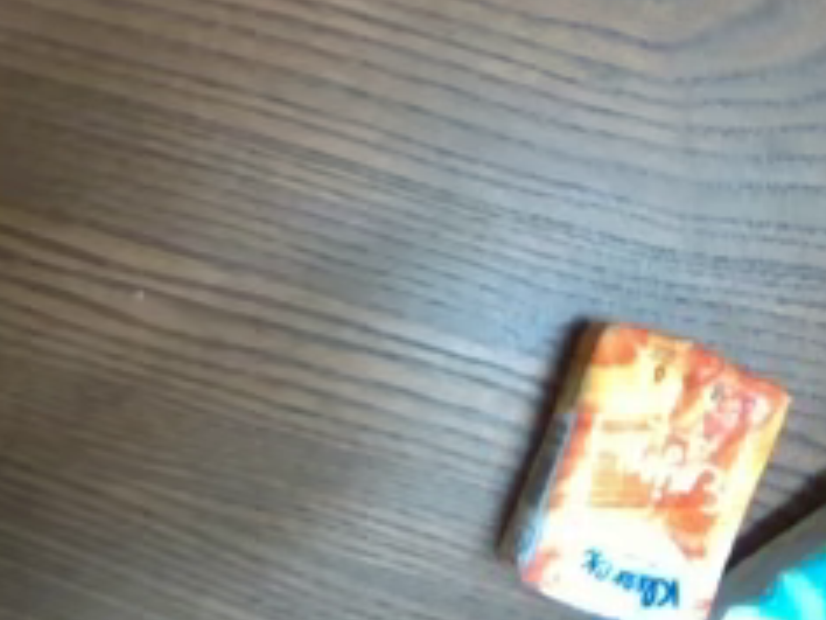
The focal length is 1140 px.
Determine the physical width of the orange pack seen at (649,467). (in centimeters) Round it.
Looks like 6 cm.
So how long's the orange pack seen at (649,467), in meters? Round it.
0.08 m, roughly.
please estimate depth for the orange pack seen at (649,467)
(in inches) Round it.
Maybe 12 in.
